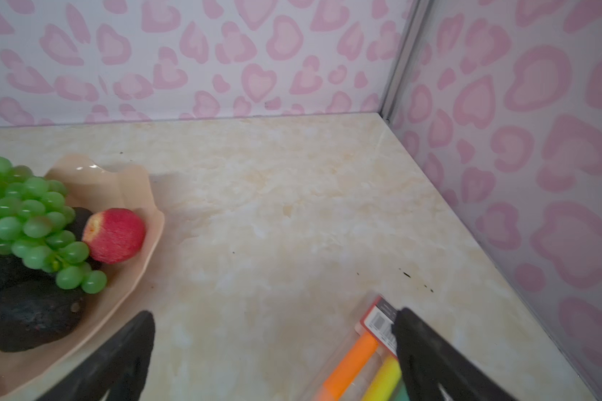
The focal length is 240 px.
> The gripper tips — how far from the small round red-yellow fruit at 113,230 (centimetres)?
21.2 cm.
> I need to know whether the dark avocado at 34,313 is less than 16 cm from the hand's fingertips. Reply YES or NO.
NO.
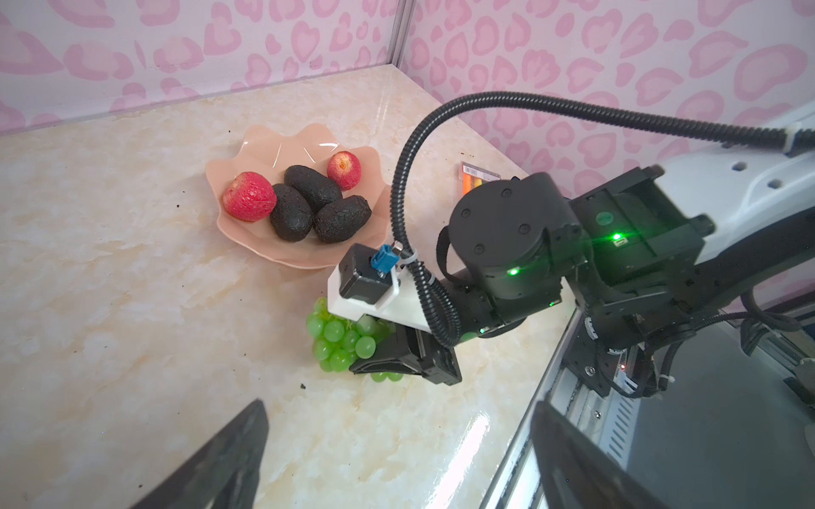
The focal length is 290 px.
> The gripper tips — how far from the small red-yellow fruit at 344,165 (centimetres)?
37.9 cm.
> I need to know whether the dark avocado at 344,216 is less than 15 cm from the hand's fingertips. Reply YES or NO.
NO.
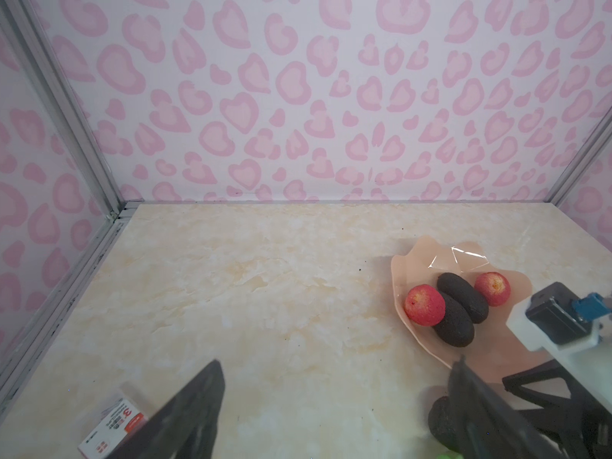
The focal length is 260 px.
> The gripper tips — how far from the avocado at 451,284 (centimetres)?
40.0 cm.
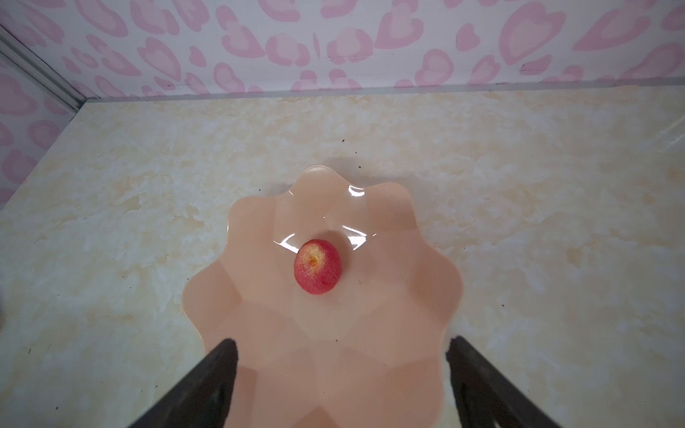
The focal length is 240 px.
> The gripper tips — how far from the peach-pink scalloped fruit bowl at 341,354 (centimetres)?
16.6 cm.
